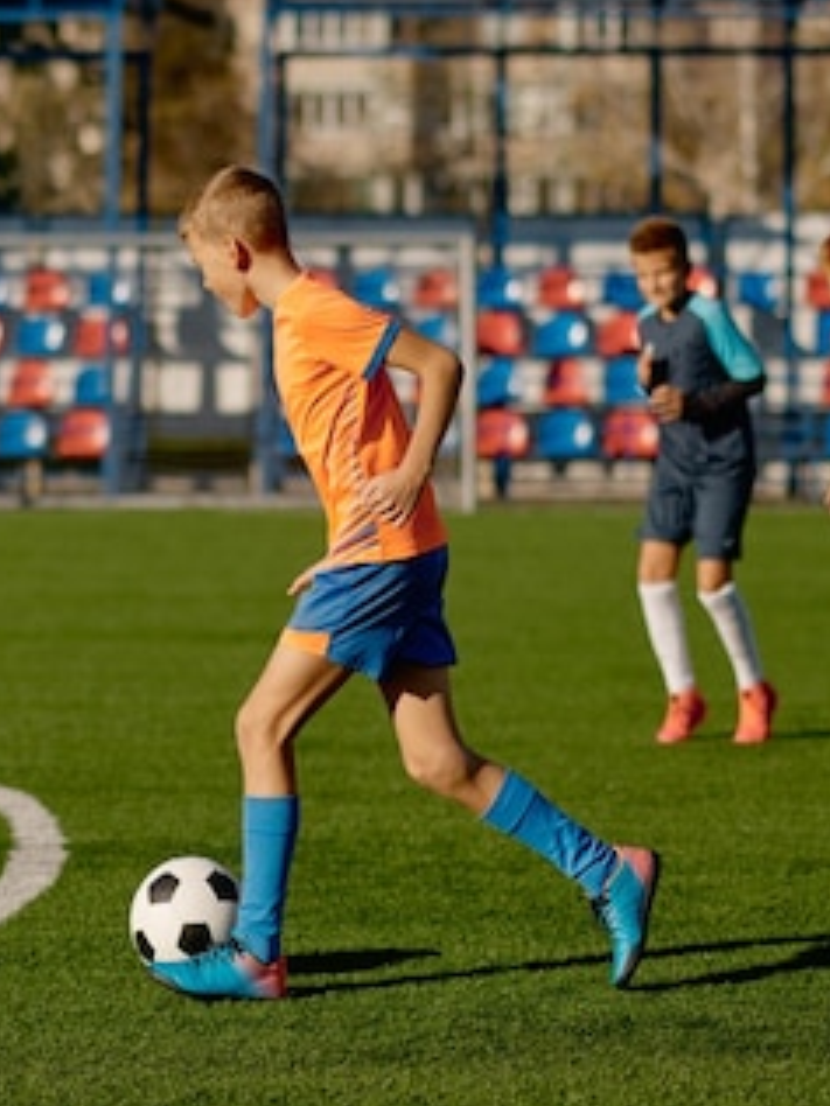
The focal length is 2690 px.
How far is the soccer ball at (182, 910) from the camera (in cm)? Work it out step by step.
Edges: (181, 855), (181, 961)
True size ≈ 20.1 cm
Size in the image = 961 − 855 = 106 px
Depth = focal length × true size ÷ size in the image = 2690 × 20.1 ÷ 106 = 510.1 cm
